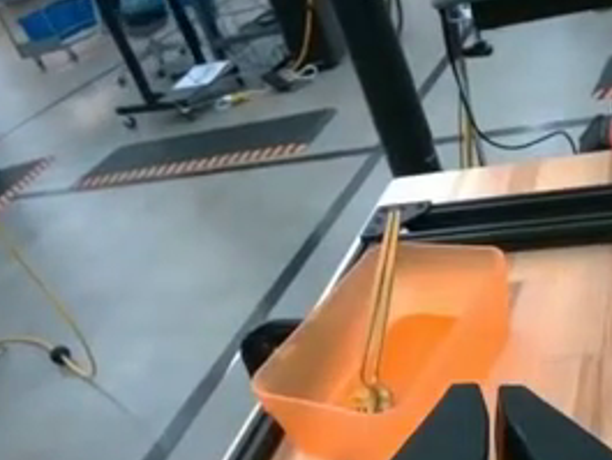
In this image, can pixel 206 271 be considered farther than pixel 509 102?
No

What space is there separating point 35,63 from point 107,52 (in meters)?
0.707

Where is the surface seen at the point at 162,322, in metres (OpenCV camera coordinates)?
(-0.473, 0.318, 2.624)

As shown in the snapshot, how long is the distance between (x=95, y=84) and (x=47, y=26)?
569 mm

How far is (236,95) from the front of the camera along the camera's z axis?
15.433ft

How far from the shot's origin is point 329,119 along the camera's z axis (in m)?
3.804

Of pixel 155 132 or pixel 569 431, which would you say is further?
pixel 155 132

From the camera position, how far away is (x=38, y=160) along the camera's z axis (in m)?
4.883

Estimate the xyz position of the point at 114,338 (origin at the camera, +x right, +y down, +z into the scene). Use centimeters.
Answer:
(-64.0, 37.5, 265.3)

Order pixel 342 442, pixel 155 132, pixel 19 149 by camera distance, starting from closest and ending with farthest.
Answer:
1. pixel 342 442
2. pixel 155 132
3. pixel 19 149

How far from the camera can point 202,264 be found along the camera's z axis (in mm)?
2911

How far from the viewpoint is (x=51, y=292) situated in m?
3.108

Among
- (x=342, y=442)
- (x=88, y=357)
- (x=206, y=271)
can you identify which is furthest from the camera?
(x=206, y=271)

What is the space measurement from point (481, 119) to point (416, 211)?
246.5cm

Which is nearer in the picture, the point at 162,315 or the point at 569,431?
the point at 569,431

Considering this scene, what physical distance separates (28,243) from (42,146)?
5.078ft

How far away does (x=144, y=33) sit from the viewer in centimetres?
509.9

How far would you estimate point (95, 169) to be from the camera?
4344 millimetres

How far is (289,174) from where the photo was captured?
3.356 meters

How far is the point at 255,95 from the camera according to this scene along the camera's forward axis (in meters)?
4.583

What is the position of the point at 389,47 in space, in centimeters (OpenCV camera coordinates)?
(21.5, -45.7, 190.9)

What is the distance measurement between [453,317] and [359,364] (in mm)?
90

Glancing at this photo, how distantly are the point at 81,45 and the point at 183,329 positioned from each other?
4493 mm
